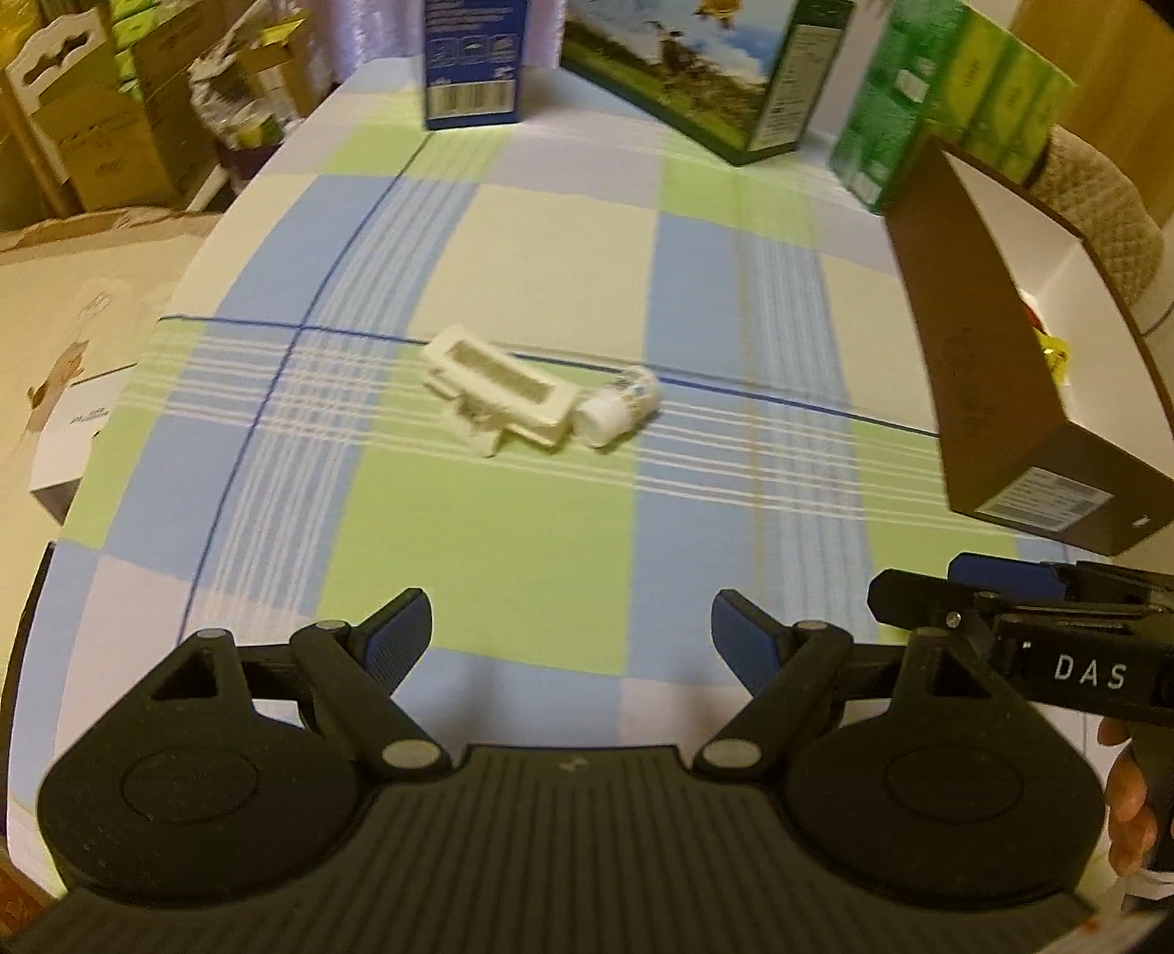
* **width of the small white bottle in scene:** 0.029m
* **the small white bottle max extent:** 0.054m
* **depth reading for the green-and-blue printed box located at (x=704, y=67):** 0.407m
* **foreground pick, the blue carton vs the brown cardboard box located at (x=976, y=345):** the brown cardboard box
